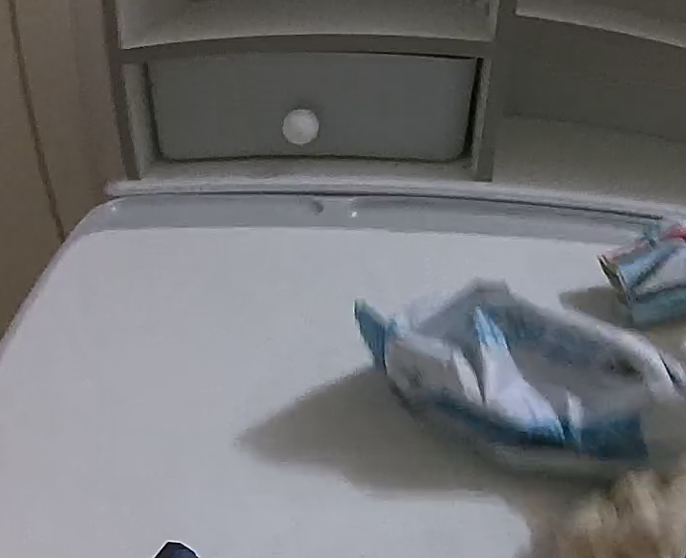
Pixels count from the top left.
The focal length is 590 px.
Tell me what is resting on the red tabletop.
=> The tabletop is white; crumpled wrappers are on it.
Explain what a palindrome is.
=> A palindrome is a word or phrase that reads the same forwards and backwards.
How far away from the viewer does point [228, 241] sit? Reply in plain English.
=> Approximately 13.8 in.
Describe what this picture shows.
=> A crumpled blue and white wrapper lies on a white desktop in front of a grey shelf unit with a drawer, with another crumpled item at the right edge.
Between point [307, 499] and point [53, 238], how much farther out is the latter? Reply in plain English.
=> 17.6 in farther.
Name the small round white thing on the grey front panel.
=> A drawer knob.
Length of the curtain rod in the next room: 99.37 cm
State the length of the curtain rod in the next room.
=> The curtain rod in the next room is 99.37 cm long.
